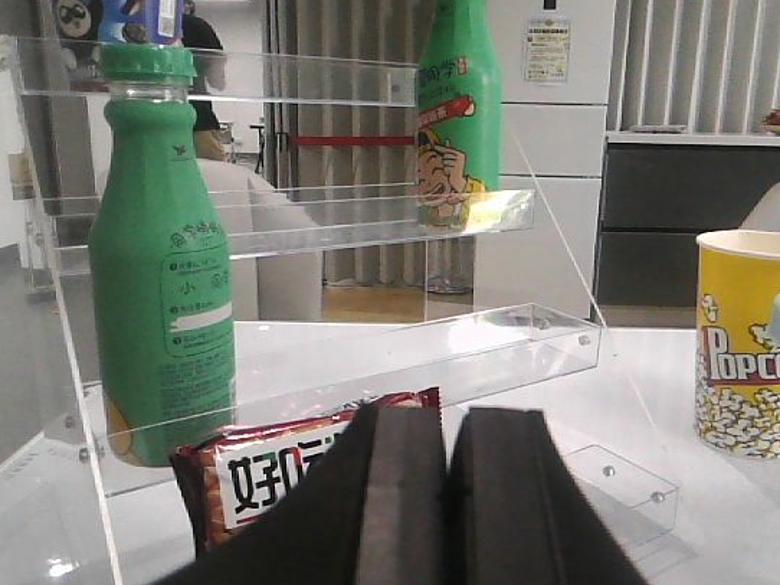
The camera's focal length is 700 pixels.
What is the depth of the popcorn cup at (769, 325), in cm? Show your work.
Real size ≈ 19.8 cm
Endpoints: (760, 458), (776, 232)
Apparent size = √((776 − 760)² + (458 − 232)²) = 227 px
Depth = focal length × real size ÷ apparent size = 700 × 19.8 ÷ 227 = 61.1 cm
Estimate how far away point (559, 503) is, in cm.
8.6
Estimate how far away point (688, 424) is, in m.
0.664
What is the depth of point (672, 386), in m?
0.753
